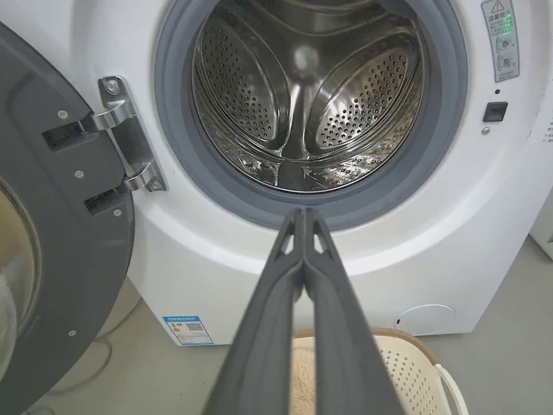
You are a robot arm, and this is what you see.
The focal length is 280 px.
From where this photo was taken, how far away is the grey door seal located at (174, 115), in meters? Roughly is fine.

0.32 m

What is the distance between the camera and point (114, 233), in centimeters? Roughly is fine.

34 cm

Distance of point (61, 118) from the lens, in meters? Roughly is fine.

0.27 m

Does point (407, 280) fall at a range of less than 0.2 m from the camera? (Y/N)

N

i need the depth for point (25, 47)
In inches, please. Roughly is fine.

10 in

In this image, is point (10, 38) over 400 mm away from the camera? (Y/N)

N

